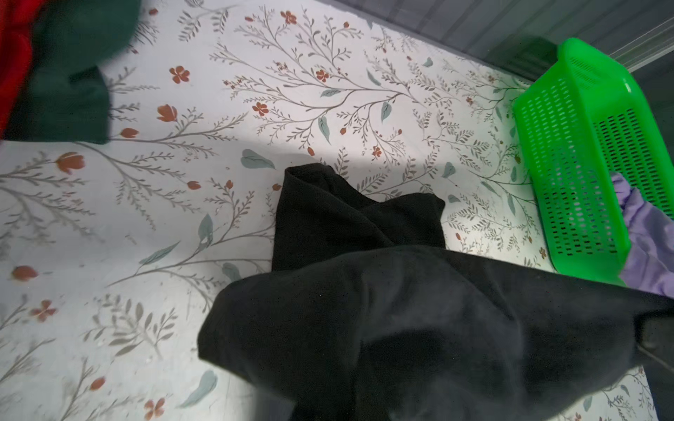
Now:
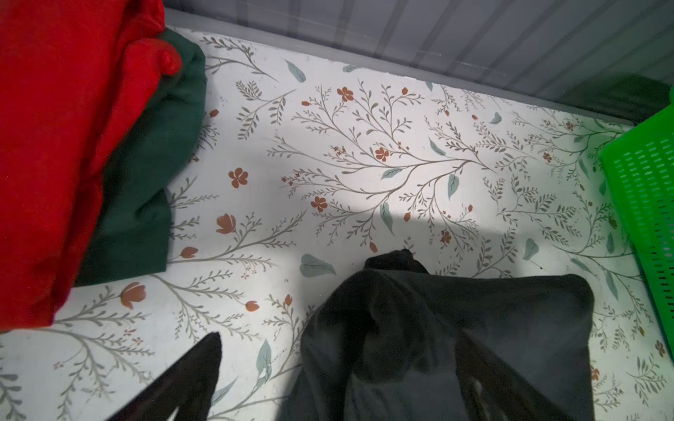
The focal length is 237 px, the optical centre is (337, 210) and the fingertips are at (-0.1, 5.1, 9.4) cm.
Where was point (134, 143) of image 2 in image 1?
[64, 12]
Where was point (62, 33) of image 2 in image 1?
out of view
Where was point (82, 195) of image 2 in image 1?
[10, 42]
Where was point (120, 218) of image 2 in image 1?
[51, 79]
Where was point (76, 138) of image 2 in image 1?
out of view
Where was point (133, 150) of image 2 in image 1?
[64, 20]
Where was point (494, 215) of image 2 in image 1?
[420, 140]
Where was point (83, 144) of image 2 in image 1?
out of view
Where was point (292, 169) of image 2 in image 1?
[235, 75]
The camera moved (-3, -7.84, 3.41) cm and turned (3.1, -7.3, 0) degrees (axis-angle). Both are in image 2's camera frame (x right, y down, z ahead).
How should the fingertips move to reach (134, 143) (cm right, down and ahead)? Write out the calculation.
In image 1: (64, 12)
Lens distortion: small, but non-square pixels can throw off triangulation
Depth ≈ 16.4 cm
Right of the camera ≈ -14.1 cm
Down from the camera ≈ -4.4 cm
From the fingertips = (right, down, depth) - fingertips = (-14.1, -4.4, 16.4) - (-0.1, 5.1, 9.4) = (-14.0, -9.5, 7.0) cm
Between the fingers? no
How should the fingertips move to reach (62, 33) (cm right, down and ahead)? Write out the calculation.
In image 1: out of view, so can't triangulate
Depth ≈ 13.5 cm
Right of the camera ≈ -15.7 cm
Down from the camera ≈ -9.5 cm
From the fingertips = (right, down, depth) - fingertips = (-15.7, -9.5, 13.5) - (-0.1, 5.1, 9.4) = (-15.6, -14.6, 4.1) cm
Between the fingers? no
